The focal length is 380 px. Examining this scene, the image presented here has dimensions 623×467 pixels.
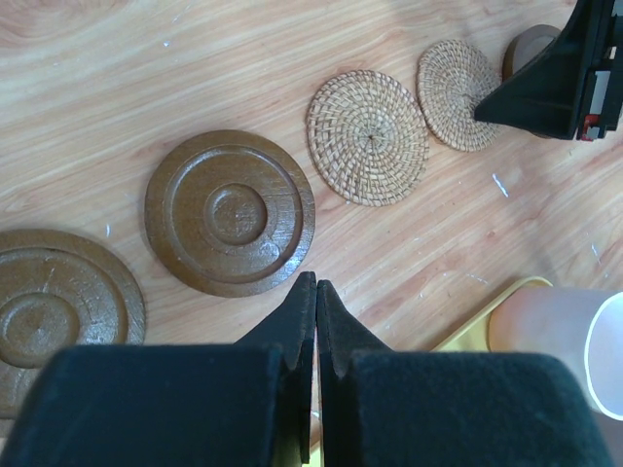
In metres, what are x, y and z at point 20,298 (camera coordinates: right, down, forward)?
(-0.160, 0.033, 0.203)

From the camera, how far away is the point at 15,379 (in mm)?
199

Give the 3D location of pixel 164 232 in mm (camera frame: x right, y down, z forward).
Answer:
(-93, -3, 230)

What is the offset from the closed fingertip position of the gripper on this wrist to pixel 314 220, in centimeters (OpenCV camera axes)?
(-0.1, -3.0, 11.6)

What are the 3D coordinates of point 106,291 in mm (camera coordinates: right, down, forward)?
(-121, 31, 217)

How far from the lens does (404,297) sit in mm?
302

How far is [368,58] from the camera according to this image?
302 millimetres

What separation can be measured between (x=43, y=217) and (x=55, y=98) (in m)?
0.07

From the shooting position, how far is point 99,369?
33mm

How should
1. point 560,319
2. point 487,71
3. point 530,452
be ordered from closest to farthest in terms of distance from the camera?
point 530,452 → point 560,319 → point 487,71

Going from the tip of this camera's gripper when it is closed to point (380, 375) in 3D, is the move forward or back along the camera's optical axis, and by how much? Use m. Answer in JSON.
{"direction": "back", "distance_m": 0.116}

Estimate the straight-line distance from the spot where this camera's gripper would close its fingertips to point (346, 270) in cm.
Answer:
13.7

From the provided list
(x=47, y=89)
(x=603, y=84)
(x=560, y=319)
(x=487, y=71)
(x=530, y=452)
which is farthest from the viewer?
(x=487, y=71)

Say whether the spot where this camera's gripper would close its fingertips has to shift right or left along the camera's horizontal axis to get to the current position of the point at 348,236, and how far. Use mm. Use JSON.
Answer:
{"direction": "right", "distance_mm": 24}

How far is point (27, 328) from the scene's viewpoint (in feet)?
0.67

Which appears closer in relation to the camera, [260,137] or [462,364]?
[462,364]

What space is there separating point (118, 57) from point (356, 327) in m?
0.23

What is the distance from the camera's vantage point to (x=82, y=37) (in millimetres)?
226

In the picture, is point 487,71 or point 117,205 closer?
point 117,205

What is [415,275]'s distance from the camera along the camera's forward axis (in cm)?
30.7

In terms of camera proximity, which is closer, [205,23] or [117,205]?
[117,205]

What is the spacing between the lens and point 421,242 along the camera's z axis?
311mm

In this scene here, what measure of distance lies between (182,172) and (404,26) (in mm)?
224

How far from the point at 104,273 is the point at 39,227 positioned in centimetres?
4.5

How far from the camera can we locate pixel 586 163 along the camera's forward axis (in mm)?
396

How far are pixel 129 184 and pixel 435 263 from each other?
0.23 m

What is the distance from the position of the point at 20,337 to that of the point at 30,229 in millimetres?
58
